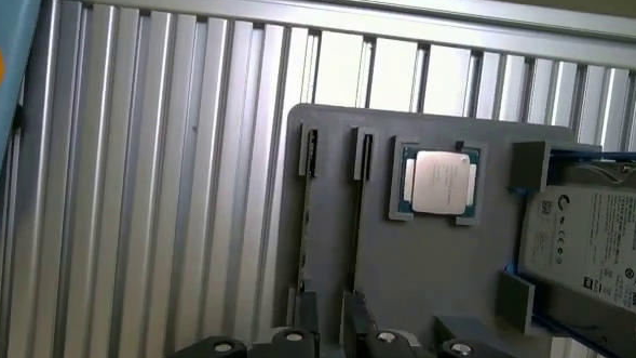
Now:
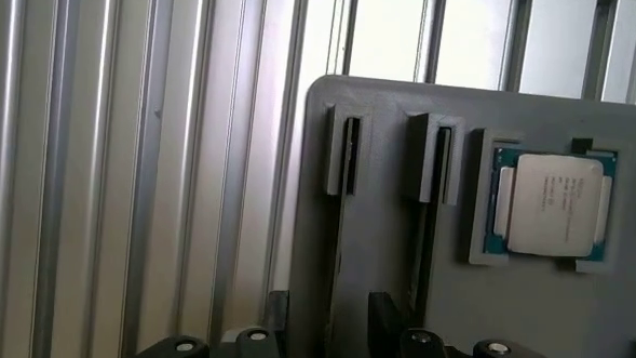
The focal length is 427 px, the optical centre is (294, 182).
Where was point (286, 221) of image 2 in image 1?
[276, 195]
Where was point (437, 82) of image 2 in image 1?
[370, 107]
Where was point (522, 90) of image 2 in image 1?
[424, 110]
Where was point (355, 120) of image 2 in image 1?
[314, 131]
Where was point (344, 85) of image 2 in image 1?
[311, 109]
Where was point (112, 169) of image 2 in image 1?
[167, 163]
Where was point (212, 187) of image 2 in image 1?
[229, 174]
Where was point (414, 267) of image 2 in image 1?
[355, 222]
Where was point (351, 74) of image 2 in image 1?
[316, 102]
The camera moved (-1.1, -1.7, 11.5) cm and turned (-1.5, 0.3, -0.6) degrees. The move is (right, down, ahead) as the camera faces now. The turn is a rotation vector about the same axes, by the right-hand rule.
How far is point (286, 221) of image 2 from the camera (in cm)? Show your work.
Match in image 1: (276, 195)
Lens distortion: small
Without the rotation = (276, 195) rotated by (1.5, -0.3, 0.6) degrees = (274, 184)
Disparity in y = 184 - 221 = -37 px
Pixels from centre = 184 - 182 = 2 px
Depth = (focal length · move down - pixels from centre · move ahead) / disparity = (427 · (-1.7) - 2 · 11.5) / (-37) = (-725.9 - 23) / (-37) = -748.9 / (-37) = 20.2 cm
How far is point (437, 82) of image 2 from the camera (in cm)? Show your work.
Match in image 1: (370, 107)
Lens distortion: small
Without the rotation = (370, 107) rotated by (1.5, -0.3, 0.6) degrees = (369, 96)
Disparity in x = 369 - 437 = -68 px
Pixels from centre = 369 - 294 = 75 px
Depth = (focal length · move right - pixels from centre · move ahead) / disparity = (427 · (-1.1) - 75 · 11.5) / (-68) = (-469.7 - 862.5) / (-68) = -1332.2 / (-68) = 19.6 cm
